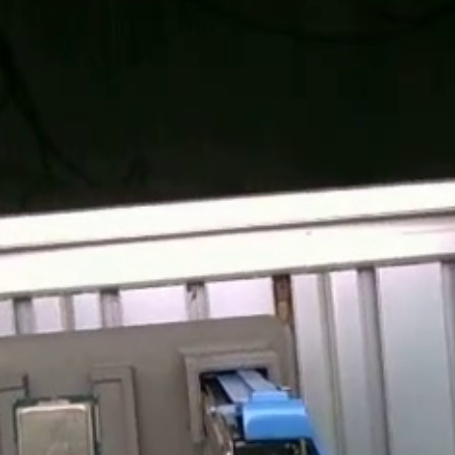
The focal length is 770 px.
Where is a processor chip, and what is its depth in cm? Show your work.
Pixel: (56, 446)
Edges: (18, 440), (95, 440)
Size in the image = 95 - 18 = 77 px
Physical size ≈ 3.3 cm
Distance from the camera = focal length * physical size / size in the image = 770 * 3.3 / 77 = 33.0 cm
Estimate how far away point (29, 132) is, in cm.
116.8
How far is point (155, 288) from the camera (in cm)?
35.1
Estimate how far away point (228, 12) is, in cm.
117.5
